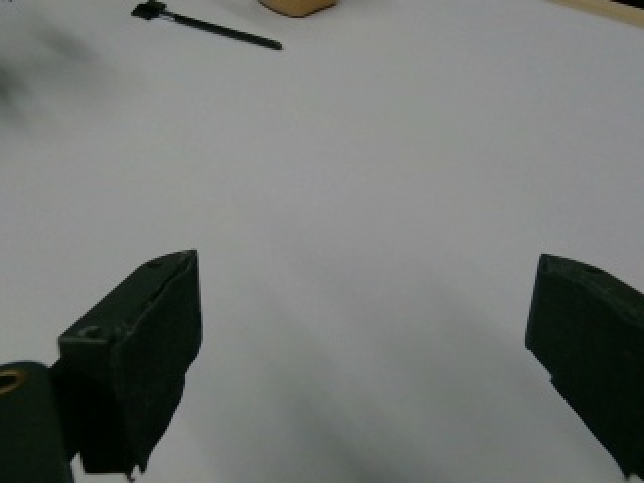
Hey, which is nearer the camera, the brush at pixel column 206, row 25 or the point at column 129, row 459? Answer in a sentence.
The point at column 129, row 459 is nearer.

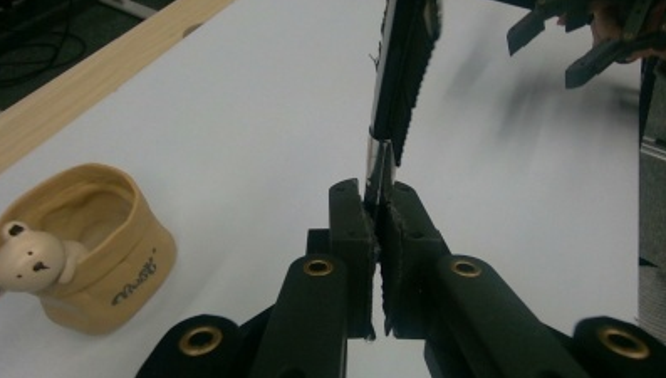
Hey, which is nearer the camera, the point at column 171, row 237 or the tan bear-figure cup at pixel column 86, row 251? Answer in a sentence.
The tan bear-figure cup at pixel column 86, row 251 is nearer.

